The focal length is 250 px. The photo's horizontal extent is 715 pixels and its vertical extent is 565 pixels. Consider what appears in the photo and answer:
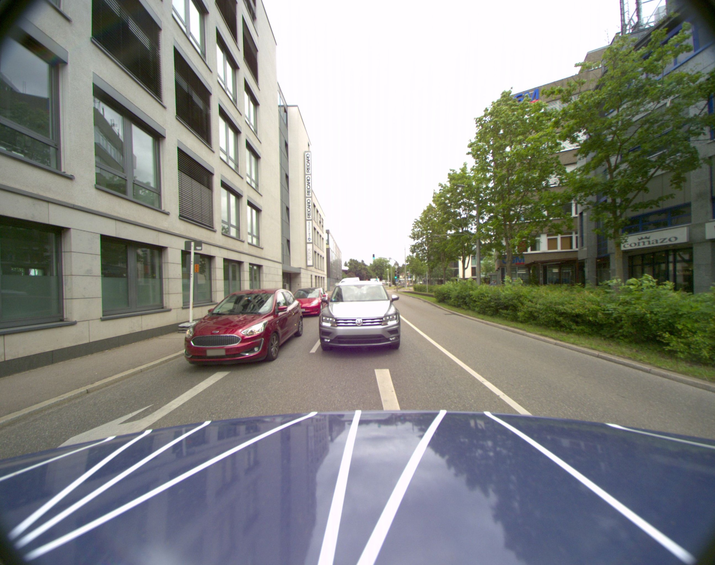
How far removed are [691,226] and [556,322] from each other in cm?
1149

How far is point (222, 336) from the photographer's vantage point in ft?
15.2

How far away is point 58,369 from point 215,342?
3603 millimetres

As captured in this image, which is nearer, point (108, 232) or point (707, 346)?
point (707, 346)

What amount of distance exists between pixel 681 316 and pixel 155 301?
12.6m

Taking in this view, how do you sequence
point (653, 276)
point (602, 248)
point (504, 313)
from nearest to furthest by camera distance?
point (504, 313) < point (653, 276) < point (602, 248)

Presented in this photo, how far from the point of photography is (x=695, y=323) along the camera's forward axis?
427 cm

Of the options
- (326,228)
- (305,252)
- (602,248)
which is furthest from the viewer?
(326,228)

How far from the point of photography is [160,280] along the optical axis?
797 centimetres

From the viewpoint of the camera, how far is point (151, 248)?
746cm

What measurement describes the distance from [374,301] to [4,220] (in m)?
7.29

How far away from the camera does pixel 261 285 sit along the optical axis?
1610 centimetres

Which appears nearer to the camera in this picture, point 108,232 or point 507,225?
point 108,232

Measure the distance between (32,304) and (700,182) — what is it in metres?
23.1

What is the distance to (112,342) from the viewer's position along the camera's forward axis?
6190mm

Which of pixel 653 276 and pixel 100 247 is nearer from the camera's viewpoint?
pixel 100 247

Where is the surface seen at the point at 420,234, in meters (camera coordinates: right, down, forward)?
(9.64, -7.96, 39.16)

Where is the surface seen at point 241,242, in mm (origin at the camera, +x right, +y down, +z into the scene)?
(-6167, -2258, 13221)

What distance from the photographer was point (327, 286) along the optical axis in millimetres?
47685

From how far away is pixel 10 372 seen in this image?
172 inches

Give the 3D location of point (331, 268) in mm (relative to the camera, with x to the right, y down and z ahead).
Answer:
(-5960, -3751, 54953)

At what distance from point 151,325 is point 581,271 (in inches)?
1315

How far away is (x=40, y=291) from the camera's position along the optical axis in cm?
499
